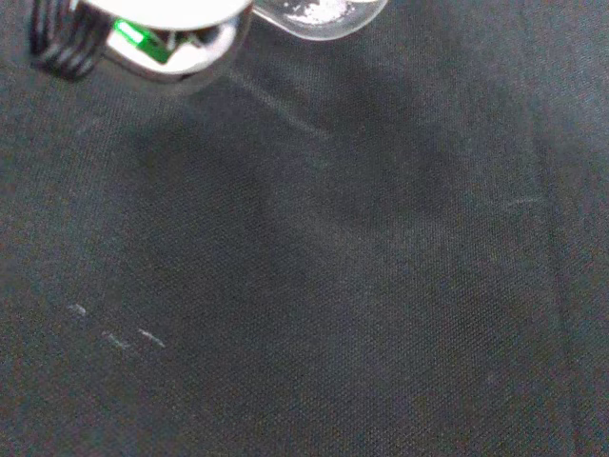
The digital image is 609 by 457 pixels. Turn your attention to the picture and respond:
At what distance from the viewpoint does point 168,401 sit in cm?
11.4

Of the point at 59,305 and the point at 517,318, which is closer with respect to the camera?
the point at 59,305

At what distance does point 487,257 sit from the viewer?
0.485ft

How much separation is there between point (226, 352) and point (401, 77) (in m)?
0.091

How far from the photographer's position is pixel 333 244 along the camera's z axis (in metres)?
0.137

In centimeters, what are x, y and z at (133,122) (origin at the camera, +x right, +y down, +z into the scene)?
(-4.0, -2.5, 13.5)

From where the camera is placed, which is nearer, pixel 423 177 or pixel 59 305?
pixel 59 305

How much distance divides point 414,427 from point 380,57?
9.9 centimetres

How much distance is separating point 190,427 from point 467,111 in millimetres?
112

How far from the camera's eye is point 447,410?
5.07 inches

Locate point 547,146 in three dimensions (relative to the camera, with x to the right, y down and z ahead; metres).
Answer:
(0.069, -0.024, 0.169)

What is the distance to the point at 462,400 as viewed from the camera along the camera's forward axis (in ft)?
0.429

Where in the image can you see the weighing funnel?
[319,12]

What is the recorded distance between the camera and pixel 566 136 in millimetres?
172

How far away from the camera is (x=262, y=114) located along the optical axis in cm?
14.6

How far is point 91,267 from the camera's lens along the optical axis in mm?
120

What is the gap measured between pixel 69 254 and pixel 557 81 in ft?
0.486

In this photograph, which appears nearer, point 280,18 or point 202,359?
point 202,359
